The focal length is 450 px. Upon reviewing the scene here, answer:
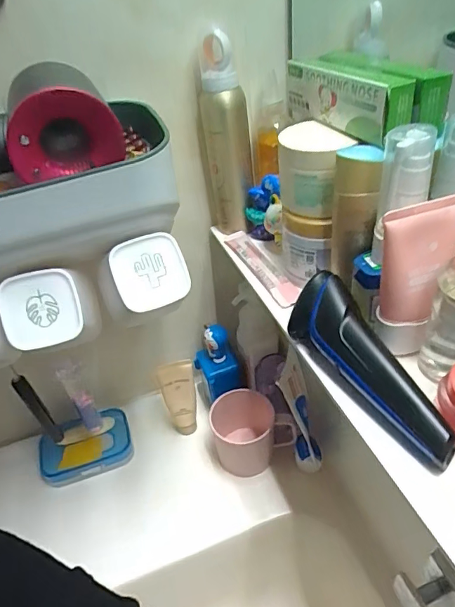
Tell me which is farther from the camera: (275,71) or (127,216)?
(275,71)

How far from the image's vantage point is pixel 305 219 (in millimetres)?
378

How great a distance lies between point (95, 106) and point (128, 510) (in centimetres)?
48.0

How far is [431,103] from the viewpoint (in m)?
0.309

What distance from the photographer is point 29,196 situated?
30.1 centimetres

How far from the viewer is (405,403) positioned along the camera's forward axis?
0.284 m

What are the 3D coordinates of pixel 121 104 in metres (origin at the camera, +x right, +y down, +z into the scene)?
(-0.098, -0.184, 0.420)

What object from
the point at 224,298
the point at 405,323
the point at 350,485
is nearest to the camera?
the point at 405,323

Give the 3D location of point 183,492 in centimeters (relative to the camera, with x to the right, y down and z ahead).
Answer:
(-5.7, 24.4, 58.6)

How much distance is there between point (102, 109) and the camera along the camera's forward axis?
32.3cm

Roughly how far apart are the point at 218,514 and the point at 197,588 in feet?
0.303

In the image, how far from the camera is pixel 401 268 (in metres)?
0.296

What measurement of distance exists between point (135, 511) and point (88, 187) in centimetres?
43.2

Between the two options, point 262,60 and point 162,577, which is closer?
point 262,60

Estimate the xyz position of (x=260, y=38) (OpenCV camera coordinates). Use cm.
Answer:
(2.9, -23.0, 39.5)

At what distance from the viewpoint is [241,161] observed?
0.450 metres

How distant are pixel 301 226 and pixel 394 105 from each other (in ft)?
0.386

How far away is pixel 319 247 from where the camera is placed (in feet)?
1.261

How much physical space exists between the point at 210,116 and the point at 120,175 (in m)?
0.146

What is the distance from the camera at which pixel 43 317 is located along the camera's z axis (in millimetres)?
346

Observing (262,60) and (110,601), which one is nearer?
(110,601)

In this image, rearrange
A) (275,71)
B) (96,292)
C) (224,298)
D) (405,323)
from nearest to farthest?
(405,323) < (96,292) < (275,71) < (224,298)

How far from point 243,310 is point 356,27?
32.5cm
